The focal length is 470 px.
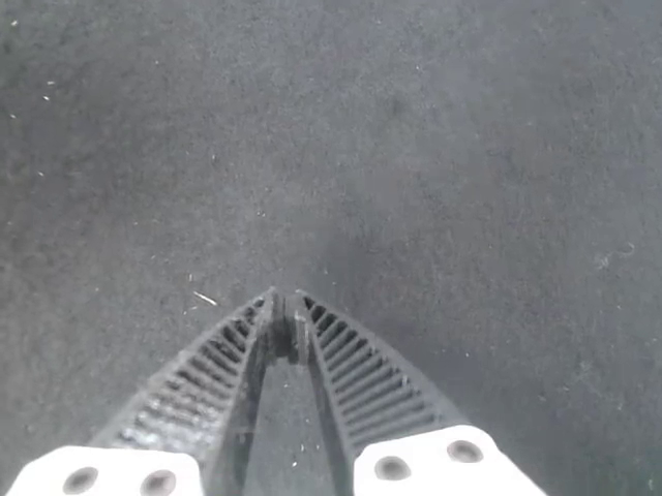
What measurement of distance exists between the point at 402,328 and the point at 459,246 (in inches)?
1.33

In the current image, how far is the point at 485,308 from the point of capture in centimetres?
15.5

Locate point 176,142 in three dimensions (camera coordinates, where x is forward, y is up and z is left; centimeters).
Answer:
(16.8, 3.5, 5.3)

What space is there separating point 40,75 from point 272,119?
8.7 cm

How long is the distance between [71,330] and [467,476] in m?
0.135

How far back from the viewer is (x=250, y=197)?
0.164 m

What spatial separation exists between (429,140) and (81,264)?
0.128 metres

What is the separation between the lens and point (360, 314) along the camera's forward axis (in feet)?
0.511

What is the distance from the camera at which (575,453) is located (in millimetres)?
147

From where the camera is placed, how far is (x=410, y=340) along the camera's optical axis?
0.154m

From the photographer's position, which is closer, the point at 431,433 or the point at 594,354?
the point at 431,433

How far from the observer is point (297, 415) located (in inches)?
5.89

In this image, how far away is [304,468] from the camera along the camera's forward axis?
14.7 cm

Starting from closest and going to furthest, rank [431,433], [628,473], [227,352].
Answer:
[431,433] → [227,352] → [628,473]

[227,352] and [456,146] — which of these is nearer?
[227,352]

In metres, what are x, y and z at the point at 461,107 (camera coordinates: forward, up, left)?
(0.168, 0.047, -0.049)

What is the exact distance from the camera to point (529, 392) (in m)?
0.150

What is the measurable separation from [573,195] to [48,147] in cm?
18.5

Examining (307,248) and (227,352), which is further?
(307,248)

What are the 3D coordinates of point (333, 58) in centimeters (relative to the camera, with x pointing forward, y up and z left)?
(17.2, 6.7, -0.3)

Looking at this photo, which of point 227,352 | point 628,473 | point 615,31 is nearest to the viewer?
point 227,352

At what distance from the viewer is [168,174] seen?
0.166 meters

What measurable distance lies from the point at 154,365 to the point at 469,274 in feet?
0.354
